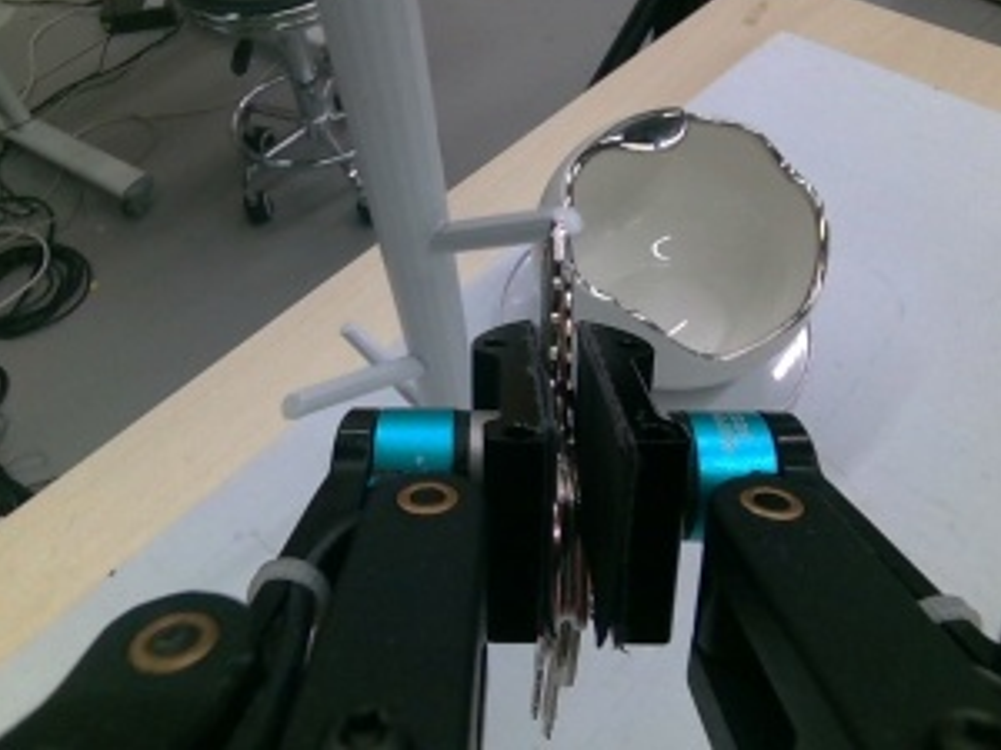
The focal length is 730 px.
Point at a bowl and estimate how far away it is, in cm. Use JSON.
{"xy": [702, 238], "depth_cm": 37.6}
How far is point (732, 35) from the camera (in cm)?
60.5
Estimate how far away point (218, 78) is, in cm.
170.1
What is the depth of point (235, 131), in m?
1.408
